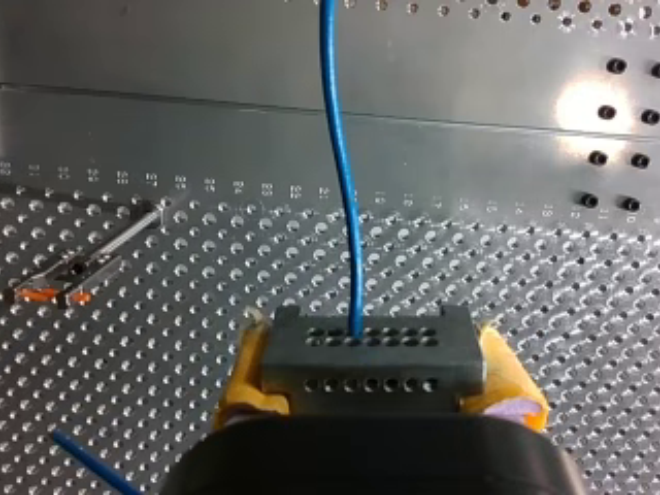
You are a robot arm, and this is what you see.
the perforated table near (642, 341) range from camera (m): 0.464
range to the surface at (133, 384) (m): 0.487
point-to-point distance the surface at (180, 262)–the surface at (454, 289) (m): 0.202
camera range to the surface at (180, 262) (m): 0.457
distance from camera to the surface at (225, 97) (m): 0.423
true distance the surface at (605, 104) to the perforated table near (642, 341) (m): 0.184
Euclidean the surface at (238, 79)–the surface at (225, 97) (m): 0.015
